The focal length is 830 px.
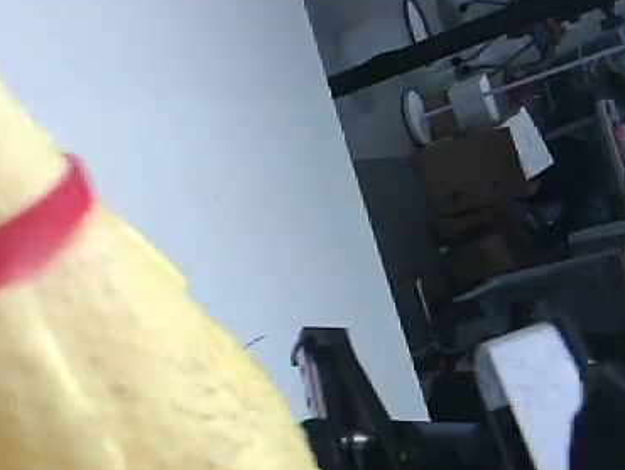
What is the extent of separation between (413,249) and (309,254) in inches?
106.72

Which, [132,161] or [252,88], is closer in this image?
[132,161]

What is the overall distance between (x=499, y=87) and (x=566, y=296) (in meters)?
1.03

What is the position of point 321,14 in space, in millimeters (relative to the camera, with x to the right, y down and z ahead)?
(31, -763, 2894)

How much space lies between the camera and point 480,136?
142.19 inches

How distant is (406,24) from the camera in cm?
366.4

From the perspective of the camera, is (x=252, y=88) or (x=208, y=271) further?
(x=252, y=88)

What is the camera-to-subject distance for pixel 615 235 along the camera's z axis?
3.76m

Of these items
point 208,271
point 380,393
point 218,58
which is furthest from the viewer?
point 380,393

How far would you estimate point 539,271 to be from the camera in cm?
353.2

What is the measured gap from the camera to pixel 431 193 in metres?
3.71

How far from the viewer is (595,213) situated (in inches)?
150.63

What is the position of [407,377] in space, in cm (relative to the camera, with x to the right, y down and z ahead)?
(9.8, 14.7, 86.4)

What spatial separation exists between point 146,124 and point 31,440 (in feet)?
1.44

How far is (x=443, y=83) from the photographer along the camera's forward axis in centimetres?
399.4

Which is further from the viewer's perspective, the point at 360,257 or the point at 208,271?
the point at 360,257

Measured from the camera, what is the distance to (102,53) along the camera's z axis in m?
0.54

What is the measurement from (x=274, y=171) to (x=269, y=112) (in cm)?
5.7

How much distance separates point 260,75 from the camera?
0.74 metres

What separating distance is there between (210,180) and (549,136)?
3568 mm

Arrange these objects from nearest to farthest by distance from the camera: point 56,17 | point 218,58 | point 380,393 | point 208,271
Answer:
point 56,17 < point 208,271 < point 218,58 < point 380,393

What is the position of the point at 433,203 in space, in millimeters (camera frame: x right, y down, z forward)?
(530, -138, 3707)

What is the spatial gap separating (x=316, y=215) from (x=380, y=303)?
0.447 feet
